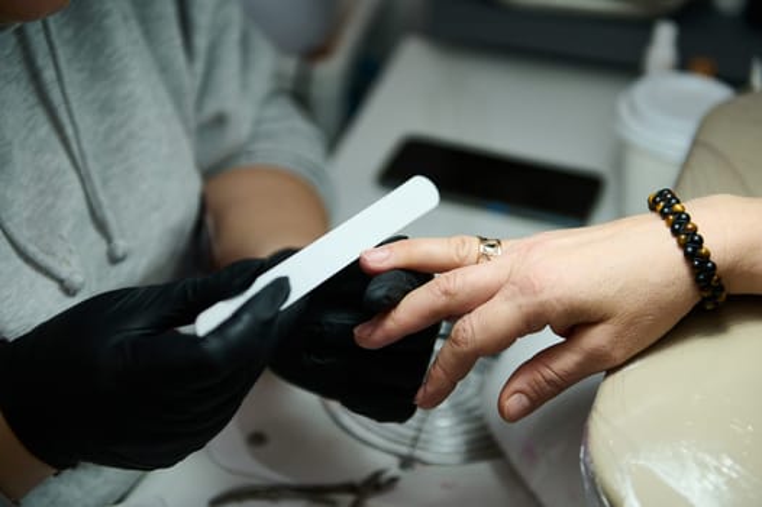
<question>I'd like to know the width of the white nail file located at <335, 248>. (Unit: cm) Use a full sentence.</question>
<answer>A grasp on the white nail file located at <335, 248> requires a jaw opening of about 1.8 cm.</answer>
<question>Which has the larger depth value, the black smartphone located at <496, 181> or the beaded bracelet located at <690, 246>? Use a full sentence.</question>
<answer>Looking at the black smartphone located at <496, 181> and the beaded bracelet located at <690, 246>, the one further back is the black smartphone.</answer>
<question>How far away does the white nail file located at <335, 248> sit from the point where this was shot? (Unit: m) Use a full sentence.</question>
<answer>The white nail file located at <335, 248> is at a depth of 0.523 m.</answer>
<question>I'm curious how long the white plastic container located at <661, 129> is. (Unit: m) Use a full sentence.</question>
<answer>The estimate for the length of the white plastic container located at <661, 129> is 0.110 m.</answer>
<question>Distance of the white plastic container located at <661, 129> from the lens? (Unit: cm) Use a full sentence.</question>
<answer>Relative to the camera, the white plastic container located at <661, 129> sits at a depth of 77.4 cm.</answer>
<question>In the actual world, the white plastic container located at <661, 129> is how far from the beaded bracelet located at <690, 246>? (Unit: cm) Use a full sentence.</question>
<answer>As the crow flies, the white plastic container located at <661, 129> to the beaded bracelet located at <690, 246> is 27.8 cm.</answer>
